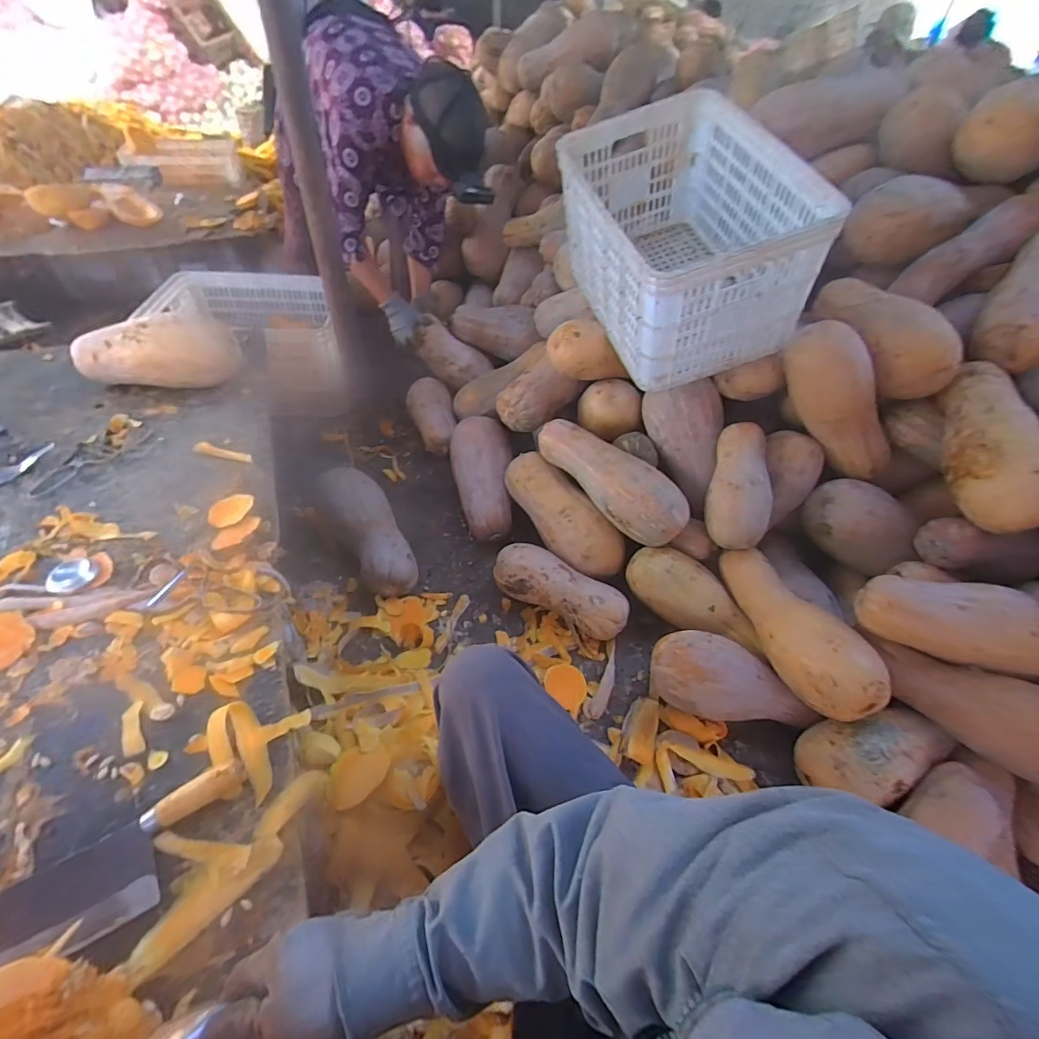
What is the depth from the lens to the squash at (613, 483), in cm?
109.3
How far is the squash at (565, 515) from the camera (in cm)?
114.7
